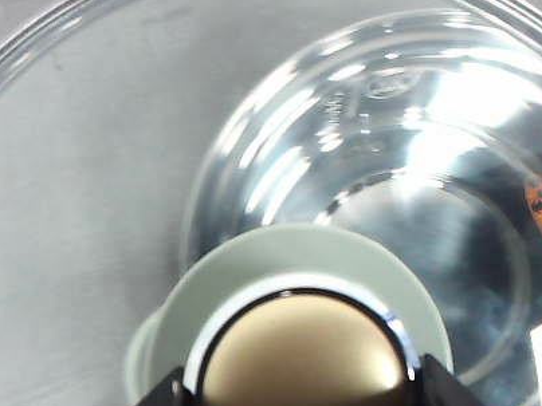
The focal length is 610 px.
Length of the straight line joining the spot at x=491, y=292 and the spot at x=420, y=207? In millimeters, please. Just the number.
65

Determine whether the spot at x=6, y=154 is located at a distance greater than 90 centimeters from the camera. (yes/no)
no

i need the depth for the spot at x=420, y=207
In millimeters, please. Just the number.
357

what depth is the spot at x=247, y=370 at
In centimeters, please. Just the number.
10.9

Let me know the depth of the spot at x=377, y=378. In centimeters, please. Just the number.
10.8

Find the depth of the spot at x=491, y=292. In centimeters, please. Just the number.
32.7

